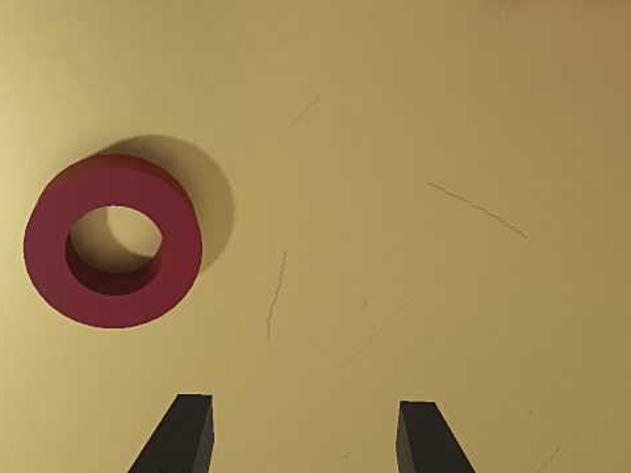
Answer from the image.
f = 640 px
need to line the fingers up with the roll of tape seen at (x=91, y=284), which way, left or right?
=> left
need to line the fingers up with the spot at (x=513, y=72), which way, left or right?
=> right
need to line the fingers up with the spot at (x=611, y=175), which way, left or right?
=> right
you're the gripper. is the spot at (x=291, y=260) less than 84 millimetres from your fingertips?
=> no
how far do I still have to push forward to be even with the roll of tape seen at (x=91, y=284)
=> 0.121 metres
